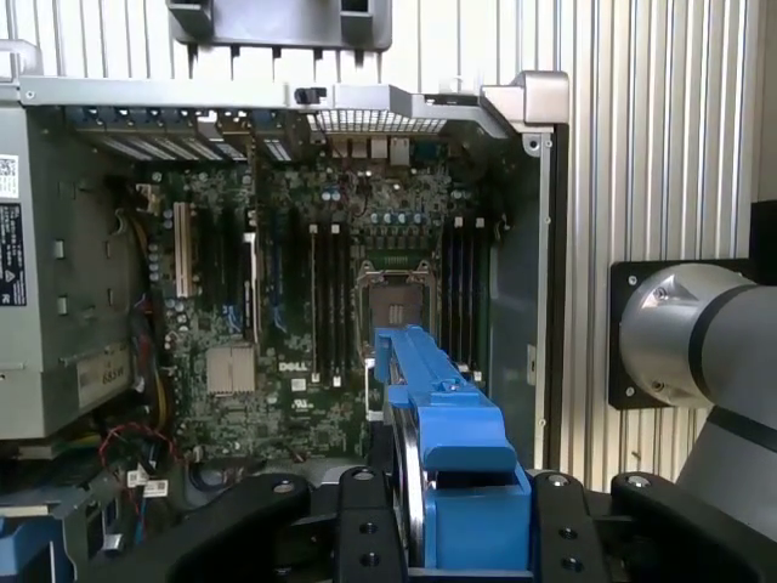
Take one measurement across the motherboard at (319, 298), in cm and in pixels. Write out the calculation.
Actual size ~ 28.5 cm
Edges: (313, 164), (326, 455)
Size in pixels = sqrt((326 - 313)**2 + (455 - 164)**2) = 291 px
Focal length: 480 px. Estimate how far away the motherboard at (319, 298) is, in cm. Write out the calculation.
Depth = focal length * actual size / size in pixels = 480 * 28.5 / 291 = 47.0 cm
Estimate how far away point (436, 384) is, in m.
0.144
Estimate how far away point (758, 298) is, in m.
0.398
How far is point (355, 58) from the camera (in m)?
0.466
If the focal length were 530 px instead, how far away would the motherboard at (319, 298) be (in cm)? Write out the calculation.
Depth = focal length * actual size / size in pixels = 530 * 28.5 / 291 = 51.9 cm
